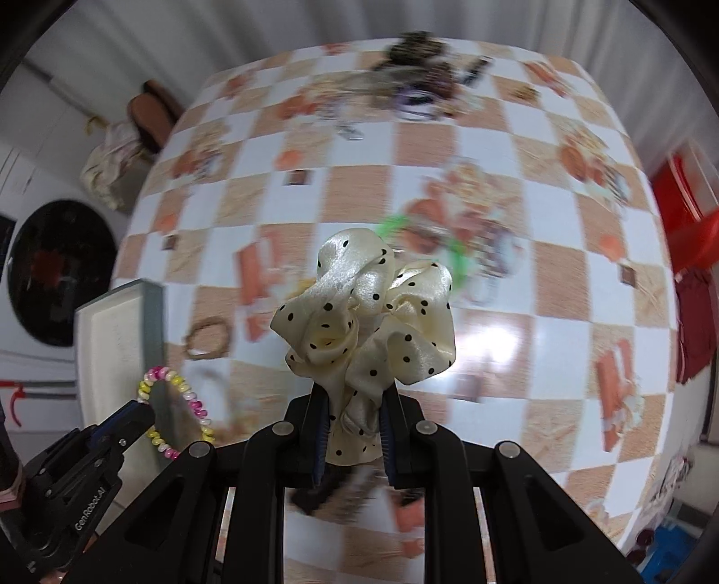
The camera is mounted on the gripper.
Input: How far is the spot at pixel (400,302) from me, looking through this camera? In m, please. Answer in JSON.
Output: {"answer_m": 0.096}
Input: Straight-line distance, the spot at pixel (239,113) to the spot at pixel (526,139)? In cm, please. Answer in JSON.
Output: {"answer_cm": 38.2}
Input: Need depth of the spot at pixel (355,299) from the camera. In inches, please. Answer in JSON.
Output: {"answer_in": 3.7}
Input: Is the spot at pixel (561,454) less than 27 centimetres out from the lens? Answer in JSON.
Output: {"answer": true}
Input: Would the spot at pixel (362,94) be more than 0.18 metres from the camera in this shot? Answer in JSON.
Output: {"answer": true}
